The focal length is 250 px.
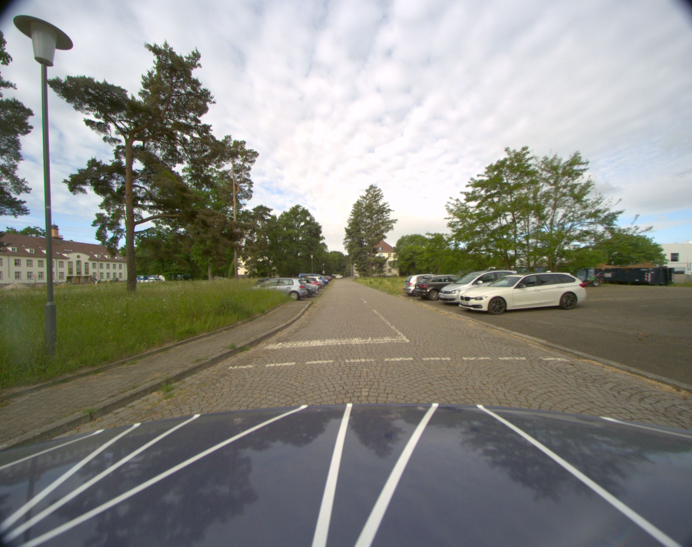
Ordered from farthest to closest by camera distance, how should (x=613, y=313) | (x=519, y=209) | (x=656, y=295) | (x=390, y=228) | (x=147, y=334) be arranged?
(x=390, y=228) > (x=519, y=209) > (x=656, y=295) > (x=613, y=313) > (x=147, y=334)

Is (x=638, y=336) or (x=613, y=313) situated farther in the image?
(x=613, y=313)

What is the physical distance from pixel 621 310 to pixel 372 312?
9216 millimetres

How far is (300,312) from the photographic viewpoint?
11294mm

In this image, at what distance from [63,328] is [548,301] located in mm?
13376

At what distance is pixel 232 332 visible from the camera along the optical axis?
24.7ft

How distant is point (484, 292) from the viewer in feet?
31.9

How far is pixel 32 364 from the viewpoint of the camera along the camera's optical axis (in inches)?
152

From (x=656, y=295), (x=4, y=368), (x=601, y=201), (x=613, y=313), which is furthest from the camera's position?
(x=601, y=201)

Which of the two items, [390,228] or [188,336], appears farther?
[390,228]

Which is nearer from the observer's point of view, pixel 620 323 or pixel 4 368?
pixel 4 368

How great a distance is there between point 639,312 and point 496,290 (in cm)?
448

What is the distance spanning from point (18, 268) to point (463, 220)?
121 metres

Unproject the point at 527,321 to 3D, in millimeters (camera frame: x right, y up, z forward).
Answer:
(6039, -1620, 8333)

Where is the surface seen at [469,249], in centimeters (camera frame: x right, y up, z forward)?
(1003, 190, 2052)

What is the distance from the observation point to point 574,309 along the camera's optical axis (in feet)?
30.3

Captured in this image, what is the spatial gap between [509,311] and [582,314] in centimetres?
268

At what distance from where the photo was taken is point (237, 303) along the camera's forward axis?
9310 mm

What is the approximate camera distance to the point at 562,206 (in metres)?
17.5

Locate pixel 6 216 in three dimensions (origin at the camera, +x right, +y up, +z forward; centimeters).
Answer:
(-4759, 796, 3647)

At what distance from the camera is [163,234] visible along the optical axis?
243 feet

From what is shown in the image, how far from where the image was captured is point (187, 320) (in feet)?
22.2

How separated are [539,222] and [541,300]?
13.2m
